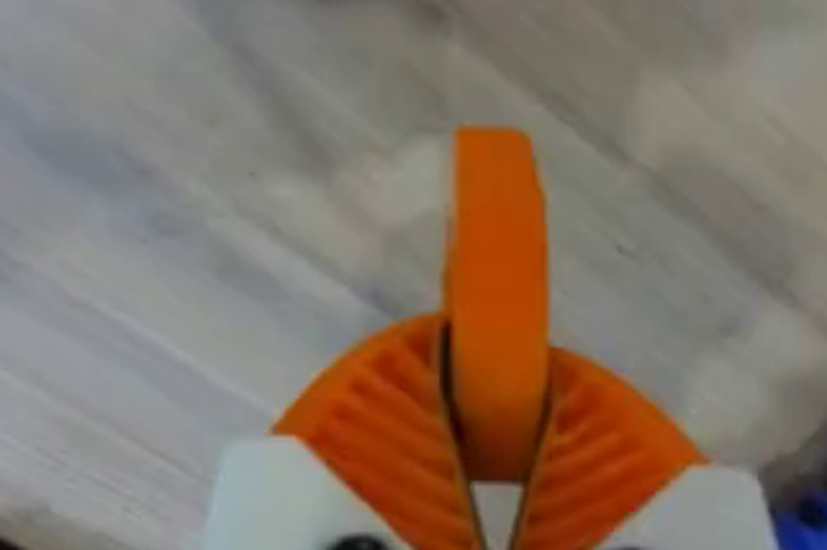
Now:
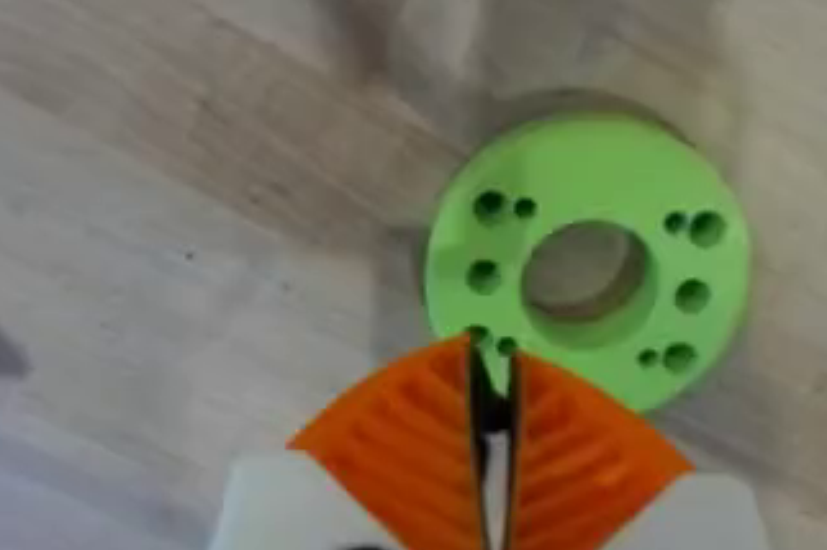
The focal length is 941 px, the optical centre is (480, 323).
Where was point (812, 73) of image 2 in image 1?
out of view
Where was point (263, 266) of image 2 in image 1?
out of view
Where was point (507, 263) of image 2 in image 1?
out of view
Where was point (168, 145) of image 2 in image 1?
out of view
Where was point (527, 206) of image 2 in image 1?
out of view
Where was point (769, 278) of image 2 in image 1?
out of view
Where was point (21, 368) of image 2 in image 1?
out of view
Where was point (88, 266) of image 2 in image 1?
out of view
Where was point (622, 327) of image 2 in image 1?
out of view
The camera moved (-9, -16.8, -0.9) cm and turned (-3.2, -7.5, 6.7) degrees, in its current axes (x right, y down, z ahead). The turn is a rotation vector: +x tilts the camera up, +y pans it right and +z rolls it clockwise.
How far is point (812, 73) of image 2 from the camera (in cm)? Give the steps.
In image 1: out of view, so can't triangulate
Estimated depth ≈ 24.7 cm
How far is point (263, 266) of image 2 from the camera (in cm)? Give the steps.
In image 1: out of view, so can't triangulate
Estimated depth ≈ 26.5 cm
